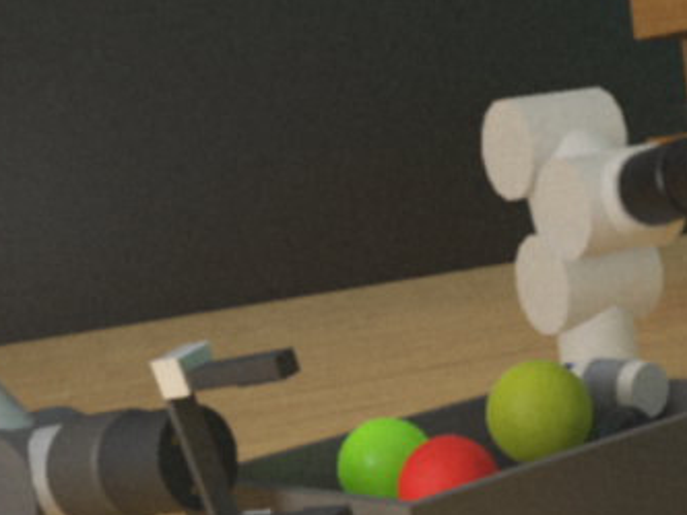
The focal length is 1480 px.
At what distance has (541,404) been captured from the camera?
3.506 ft

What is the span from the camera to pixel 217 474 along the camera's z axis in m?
0.914

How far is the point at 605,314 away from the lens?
4.648 feet

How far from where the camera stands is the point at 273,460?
109.8cm

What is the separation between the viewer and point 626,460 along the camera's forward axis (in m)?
0.968
